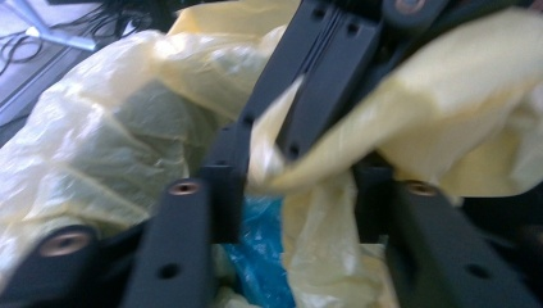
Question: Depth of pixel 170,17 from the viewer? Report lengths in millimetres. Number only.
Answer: 1582

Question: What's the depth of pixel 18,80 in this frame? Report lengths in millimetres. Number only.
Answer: 1483

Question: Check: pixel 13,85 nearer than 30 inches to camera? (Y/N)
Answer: N

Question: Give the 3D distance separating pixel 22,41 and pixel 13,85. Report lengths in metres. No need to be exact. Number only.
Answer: 0.36

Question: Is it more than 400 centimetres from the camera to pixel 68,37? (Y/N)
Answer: N

